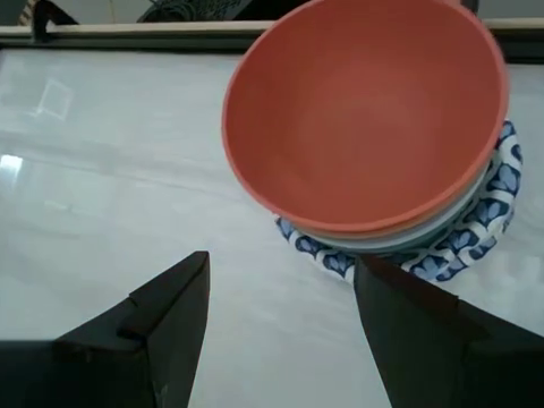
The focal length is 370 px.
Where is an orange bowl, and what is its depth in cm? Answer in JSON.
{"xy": [364, 109], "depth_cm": 25.4}
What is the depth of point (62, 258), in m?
0.479
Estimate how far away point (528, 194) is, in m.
0.285
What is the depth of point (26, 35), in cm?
65.8
